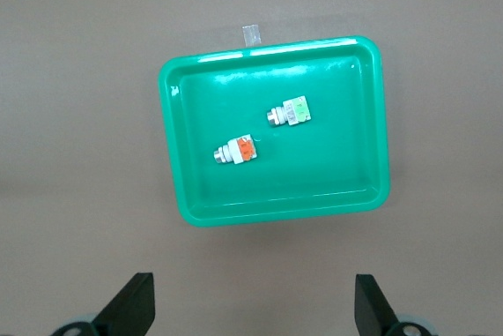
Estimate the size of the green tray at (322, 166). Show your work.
True size ≈ 32.9 cm
Edges: (168, 144), (385, 120)
Apparent size = sqrt((385 - 168)^2 + (144 - 120)^2) = 218 px
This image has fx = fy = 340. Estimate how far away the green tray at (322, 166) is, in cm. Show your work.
Distance from the camera = focal length * true size / apparent size = 340 * 32.9 / 218 = 51.3 cm
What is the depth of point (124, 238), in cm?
57.7
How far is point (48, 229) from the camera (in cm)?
57.8
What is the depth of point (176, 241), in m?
0.57
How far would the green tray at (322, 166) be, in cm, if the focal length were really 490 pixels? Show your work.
Distance from the camera = focal length * true size / apparent size = 490 * 32.9 / 218 = 73.9 cm
